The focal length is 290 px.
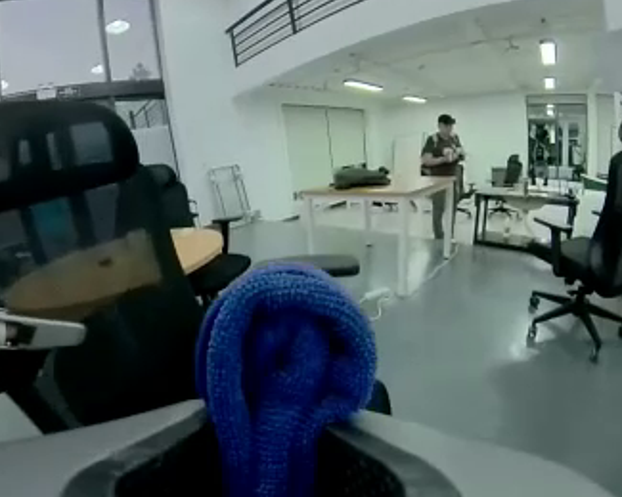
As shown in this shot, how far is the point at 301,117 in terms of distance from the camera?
6.194 meters

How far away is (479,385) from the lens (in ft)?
4.023

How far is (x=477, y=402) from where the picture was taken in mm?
1129

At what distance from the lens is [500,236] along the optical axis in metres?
3.093

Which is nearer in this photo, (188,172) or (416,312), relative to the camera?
(416,312)

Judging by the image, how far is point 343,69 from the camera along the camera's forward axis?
4.463m

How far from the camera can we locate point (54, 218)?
383mm

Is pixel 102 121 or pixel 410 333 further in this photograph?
pixel 410 333

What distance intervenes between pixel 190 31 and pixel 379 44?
128.61 inches

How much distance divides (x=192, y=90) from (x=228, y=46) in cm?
119.7

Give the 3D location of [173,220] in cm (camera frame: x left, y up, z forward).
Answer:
(91.5, 19.3, 178.3)

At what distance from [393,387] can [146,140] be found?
16.267ft

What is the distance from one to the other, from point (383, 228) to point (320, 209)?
2096mm

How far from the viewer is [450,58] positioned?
3925 millimetres

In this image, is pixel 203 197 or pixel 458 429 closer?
pixel 458 429

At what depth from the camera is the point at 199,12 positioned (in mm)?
4113

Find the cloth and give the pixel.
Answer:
[278, 411]

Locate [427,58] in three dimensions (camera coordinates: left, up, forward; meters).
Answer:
(-1.873, 2.927, 3.978)
